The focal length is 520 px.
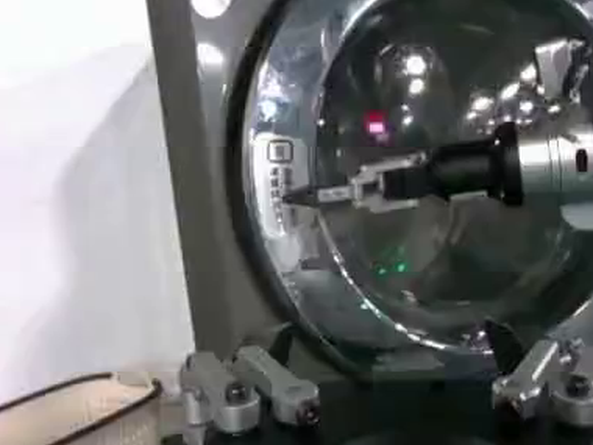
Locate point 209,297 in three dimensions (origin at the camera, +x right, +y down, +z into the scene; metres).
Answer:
(-0.089, 0.079, 0.563)

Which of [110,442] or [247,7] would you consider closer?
[247,7]

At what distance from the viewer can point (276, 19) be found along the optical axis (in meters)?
0.53

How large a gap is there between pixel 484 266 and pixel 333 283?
0.647 ft

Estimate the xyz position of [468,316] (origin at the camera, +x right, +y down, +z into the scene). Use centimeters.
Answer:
(20.5, 11.1, 59.2)

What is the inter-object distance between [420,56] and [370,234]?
216mm

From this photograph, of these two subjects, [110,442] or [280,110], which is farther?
[110,442]

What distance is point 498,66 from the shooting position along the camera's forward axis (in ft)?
1.94

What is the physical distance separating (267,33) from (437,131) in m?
0.22

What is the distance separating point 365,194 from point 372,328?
15.4cm

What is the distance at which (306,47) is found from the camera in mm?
526

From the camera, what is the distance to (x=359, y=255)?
1.886 ft

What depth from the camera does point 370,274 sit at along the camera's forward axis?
0.58 metres

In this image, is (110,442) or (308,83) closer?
(308,83)

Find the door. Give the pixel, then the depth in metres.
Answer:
(450, 61), 0.588 metres

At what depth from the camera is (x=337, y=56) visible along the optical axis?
1.763 ft

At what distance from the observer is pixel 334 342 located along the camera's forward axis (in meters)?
0.56

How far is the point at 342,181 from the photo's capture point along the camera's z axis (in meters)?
0.58
